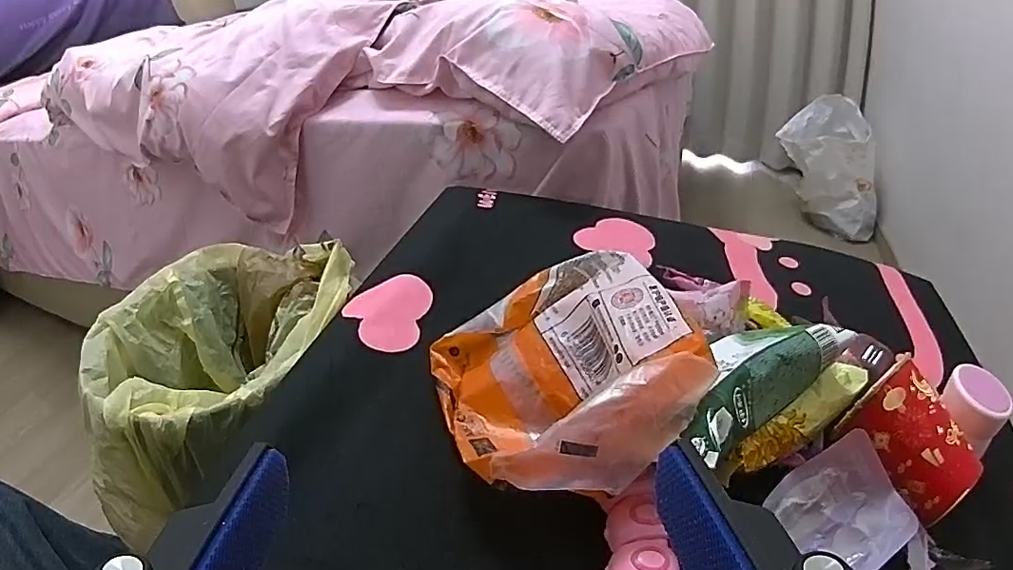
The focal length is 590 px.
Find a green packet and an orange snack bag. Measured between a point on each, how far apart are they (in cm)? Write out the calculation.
Green packet: at (767, 366), depth ≈ 25.5 cm
Orange snack bag: at (566, 388), depth ≈ 27.4 cm
Offset across the image ≈ 9.7 cm
Depth offset = 27.4 - 25.5 = 1.9 cm
Distance = √(offset across the image² + depth offset²) = √(9.7² + 1.9²) = 9.9 cm
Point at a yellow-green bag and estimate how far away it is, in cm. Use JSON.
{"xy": [175, 363], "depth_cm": 46.7}
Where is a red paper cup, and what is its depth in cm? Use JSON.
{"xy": [931, 461], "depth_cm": 23.1}
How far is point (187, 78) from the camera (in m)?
0.646
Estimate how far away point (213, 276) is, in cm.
51.6
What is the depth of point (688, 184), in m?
1.989
